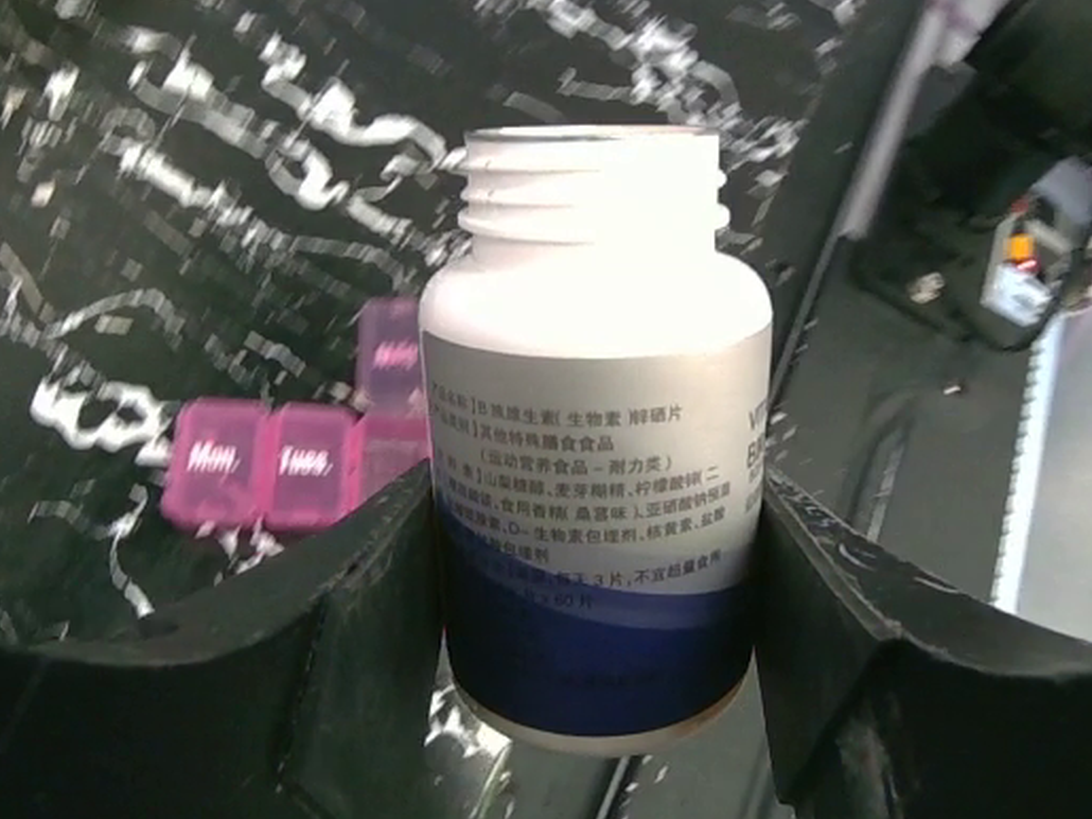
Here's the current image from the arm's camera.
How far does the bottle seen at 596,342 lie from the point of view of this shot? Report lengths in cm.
roughly 9.8cm
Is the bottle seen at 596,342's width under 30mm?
no
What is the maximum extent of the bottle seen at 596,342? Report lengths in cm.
roughly 8.4cm
